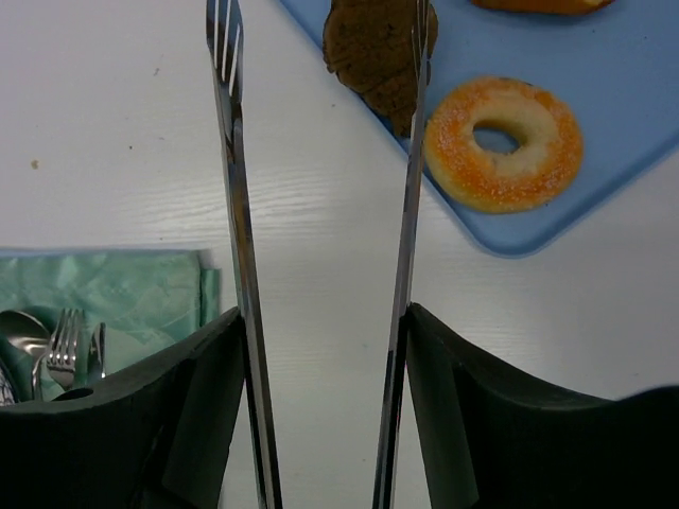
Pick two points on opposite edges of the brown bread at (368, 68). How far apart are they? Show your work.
Physical span ≈ 5.3 cm
Edge pixels: (328, 68), (414, 68)
Span in pixels = 414 − 328 = 86 px
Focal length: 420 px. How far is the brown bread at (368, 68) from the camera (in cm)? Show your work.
Distance from the camera = focal length × physical span ÷ span in pixels = 420 × 5.3 ÷ 86 = 25.9 cm
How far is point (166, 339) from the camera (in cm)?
33.8
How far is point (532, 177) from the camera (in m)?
0.252
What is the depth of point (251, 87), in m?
0.311
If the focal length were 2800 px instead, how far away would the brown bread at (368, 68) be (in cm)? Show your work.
Distance from the camera = focal length × physical span ÷ span in pixels = 2800 × 5.3 ÷ 86 = 172.6 cm
